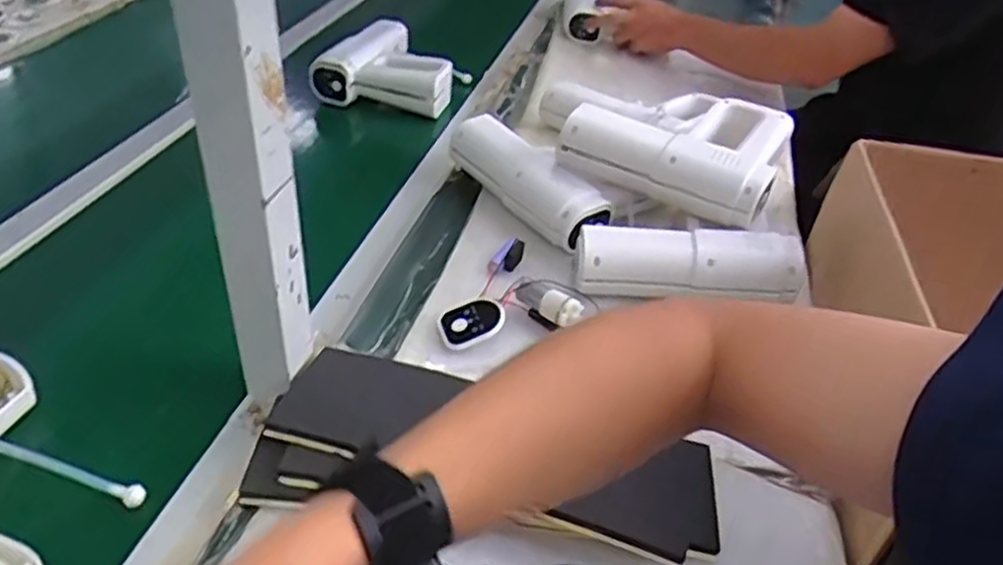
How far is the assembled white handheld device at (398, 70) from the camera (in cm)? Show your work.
Endpoints: (314, 59), (471, 80)
Real size ≈ 23.3 cm
Apparent size = sqrt((471 - 314)^2 + (80 - 59)^2) = 158 px
Focal length ≈ 760 px
Depth = focal length * real size / apparent size = 760 * 23.3 / 158 = 112.1 cm
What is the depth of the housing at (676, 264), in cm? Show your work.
Endpoints: (575, 261), (807, 269)
Real size ≈ 22.3 cm
Apparent size = sqrt((807 - 575)^2 + (269 - 261)^2) = 232 px
Depth = focal length * real size / apparent size = 760 * 22.3 / 232 = 73.1 cm
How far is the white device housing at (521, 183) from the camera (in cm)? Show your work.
Endpoints: (467, 119), (600, 224)
Real size ≈ 18.6 cm
Apparent size = sqrt((600 - 467)^2 + (224 - 119)^2) = 169 px
Depth = focal length * real size / apparent size = 760 * 18.6 / 169 = 83.6 cm
